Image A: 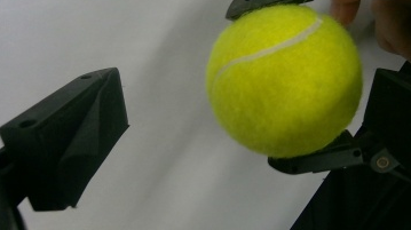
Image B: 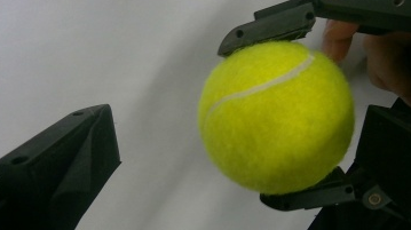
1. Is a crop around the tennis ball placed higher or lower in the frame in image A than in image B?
higher
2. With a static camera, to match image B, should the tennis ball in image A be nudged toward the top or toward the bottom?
toward the bottom
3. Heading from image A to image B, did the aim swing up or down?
up
